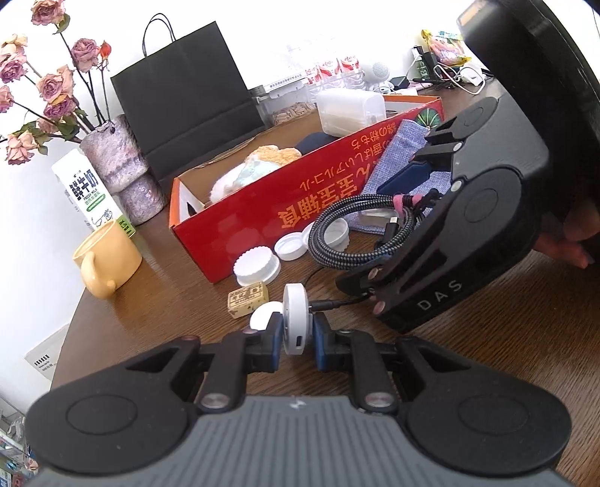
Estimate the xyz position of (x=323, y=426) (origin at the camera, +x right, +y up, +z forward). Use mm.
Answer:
(5, -37, 51)

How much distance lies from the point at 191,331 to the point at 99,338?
0.163 metres

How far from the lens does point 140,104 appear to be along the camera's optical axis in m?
0.446

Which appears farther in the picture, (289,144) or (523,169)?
(289,144)

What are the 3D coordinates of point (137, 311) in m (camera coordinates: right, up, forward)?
(-0.185, -0.070, 0.279)

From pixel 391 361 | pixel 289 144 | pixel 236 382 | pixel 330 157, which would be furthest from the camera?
pixel 289 144

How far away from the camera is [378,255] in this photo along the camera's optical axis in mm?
170

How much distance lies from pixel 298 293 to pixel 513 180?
110mm

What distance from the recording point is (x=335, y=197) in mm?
269

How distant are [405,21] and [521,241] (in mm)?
932

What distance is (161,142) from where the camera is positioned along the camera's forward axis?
0.499 meters

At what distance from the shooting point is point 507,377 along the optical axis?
5.6 centimetres

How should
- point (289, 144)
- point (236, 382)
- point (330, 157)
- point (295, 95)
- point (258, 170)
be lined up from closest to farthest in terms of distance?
point (236, 382) < point (330, 157) < point (258, 170) < point (289, 144) < point (295, 95)

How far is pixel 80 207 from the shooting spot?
0.423 m

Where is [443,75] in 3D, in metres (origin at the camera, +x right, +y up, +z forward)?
(0.445, 0.540, 0.651)

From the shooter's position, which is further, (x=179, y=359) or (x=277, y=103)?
(x=277, y=103)

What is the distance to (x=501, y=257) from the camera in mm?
84

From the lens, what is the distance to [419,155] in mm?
185

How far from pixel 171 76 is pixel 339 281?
21.11 inches

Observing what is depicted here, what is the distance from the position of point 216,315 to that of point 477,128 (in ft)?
0.772

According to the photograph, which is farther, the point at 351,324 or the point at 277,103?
the point at 277,103

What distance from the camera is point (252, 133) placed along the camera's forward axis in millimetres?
550

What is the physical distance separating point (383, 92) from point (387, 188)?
60.1 cm
